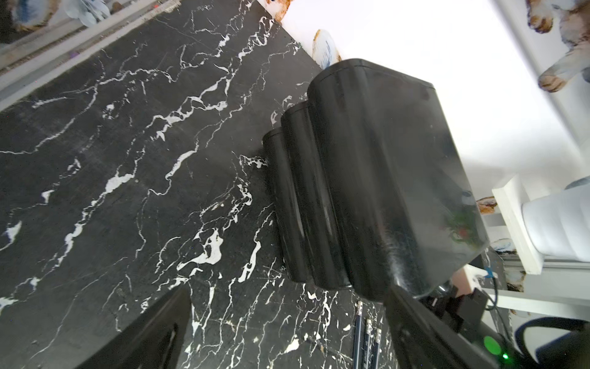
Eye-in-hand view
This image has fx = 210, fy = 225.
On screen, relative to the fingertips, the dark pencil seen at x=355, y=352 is lower.
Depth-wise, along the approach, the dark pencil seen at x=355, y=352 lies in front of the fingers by 106 millimetres.
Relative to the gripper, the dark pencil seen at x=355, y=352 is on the right.
